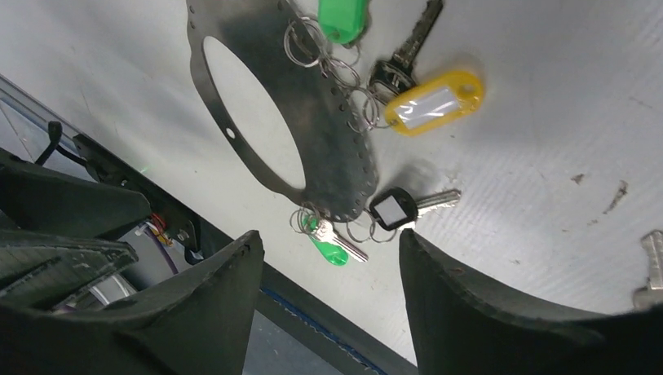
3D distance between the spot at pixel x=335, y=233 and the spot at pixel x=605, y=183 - 0.17m
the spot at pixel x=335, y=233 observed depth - 0.27m
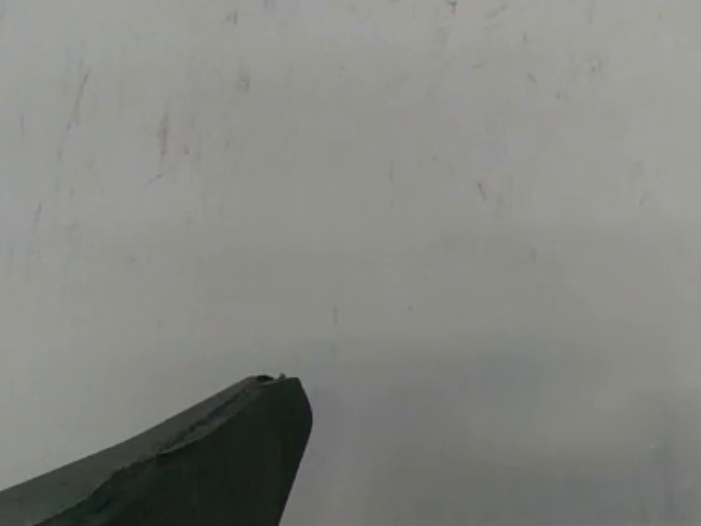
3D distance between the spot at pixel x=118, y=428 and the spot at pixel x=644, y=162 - 0.12m
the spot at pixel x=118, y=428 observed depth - 0.18m
